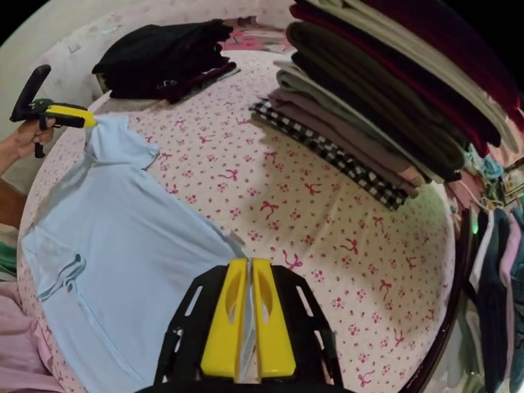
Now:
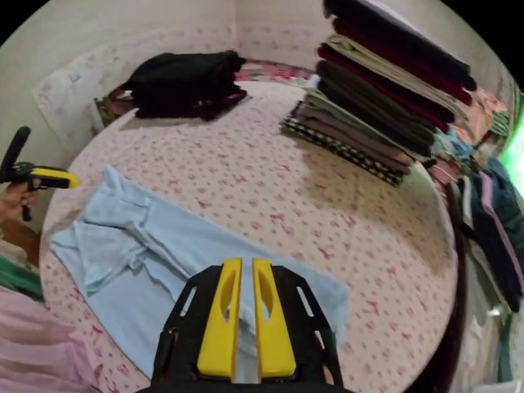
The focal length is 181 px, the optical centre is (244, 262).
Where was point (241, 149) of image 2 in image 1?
[189, 146]
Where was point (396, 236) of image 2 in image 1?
[359, 288]
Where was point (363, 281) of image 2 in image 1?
hidden
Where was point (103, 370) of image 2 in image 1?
[56, 362]
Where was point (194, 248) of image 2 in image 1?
[110, 276]
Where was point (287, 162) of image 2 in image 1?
[238, 165]
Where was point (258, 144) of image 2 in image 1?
[213, 137]
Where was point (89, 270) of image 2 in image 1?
[45, 277]
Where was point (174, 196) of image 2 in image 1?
[107, 210]
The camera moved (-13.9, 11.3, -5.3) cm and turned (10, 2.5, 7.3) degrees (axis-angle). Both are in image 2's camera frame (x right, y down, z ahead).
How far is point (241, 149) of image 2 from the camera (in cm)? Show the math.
In image 1: (189, 146)
Lens distortion: too large to triangulate
Depth ≈ 38.9 cm
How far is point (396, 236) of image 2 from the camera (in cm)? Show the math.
In image 1: (359, 288)
Lens distortion: too large to triangulate
Depth ≈ 29.6 cm
